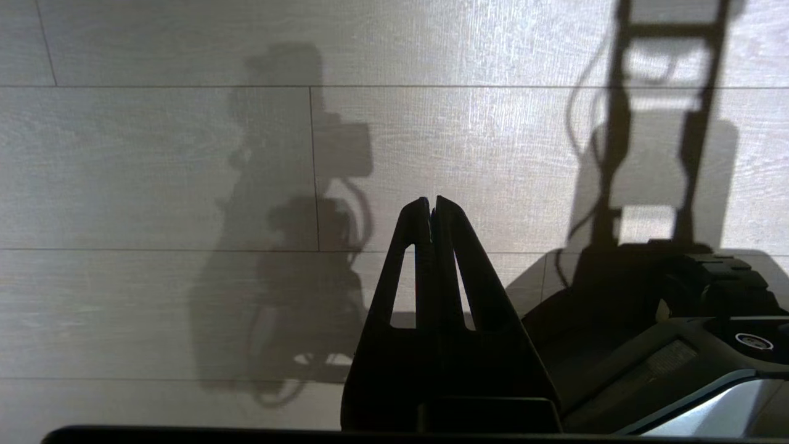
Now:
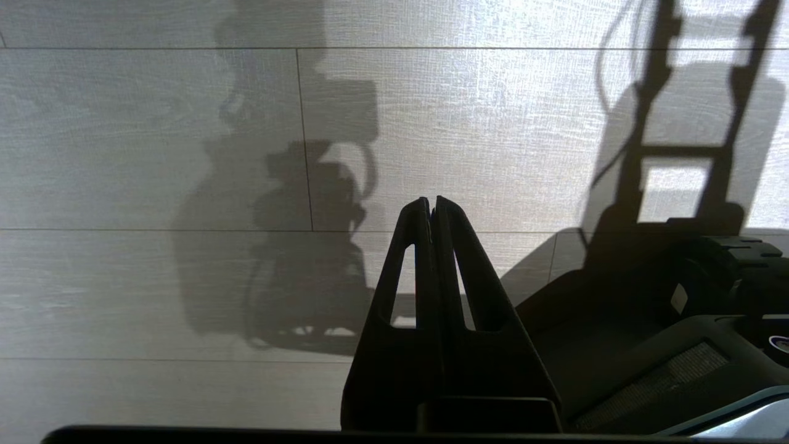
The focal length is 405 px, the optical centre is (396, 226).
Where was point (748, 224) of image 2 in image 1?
[723, 245]
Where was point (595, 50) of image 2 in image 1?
[572, 88]
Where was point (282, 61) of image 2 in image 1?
[297, 97]
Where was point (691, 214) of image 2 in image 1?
[669, 236]
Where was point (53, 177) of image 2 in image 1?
[83, 200]
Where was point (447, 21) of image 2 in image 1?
[442, 64]
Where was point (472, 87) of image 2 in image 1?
[464, 120]
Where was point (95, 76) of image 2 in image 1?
[131, 110]
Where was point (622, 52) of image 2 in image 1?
[595, 90]
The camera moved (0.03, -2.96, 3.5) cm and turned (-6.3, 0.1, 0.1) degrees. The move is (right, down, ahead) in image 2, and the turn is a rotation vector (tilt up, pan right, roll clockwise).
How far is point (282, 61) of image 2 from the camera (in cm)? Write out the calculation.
Same point in image 1: (297, 97)
Lens distortion: small
With the camera's turn undone = (297, 97) rotated by (6.3, -0.1, -0.1) degrees = (292, 46)
Parallax in y = 46 - 61 = -15 px
Pixels from centre = 46 - 226 = -180 px
Depth = (focal length * move down - pixels from centre * move ahead) / parallax = (405 * (-2.96) - (-180) * 3.5) / (-15) = (-1198.8 - (-630)) / (-15) = -568.8 / (-15) = 37.9 cm
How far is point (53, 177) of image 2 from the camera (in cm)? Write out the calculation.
Same point in image 1: (83, 200)
Lens distortion: small
With the camera's turn undone = (83, 200) rotated by (6.3, -0.1, -0.1) degrees = (78, 155)
Parallax in x = 78 - 53 = 25 px
Pixels from centre = 78 - 396 = -318 px
Depth = (focal length * move right - pixels from centre * move ahead) / parallax = (405 * 0.03 - (-318) * 3.5) / 25 = (12.15 - (-1113)) / 25 = 1125.15 / 25 = 45.0 cm
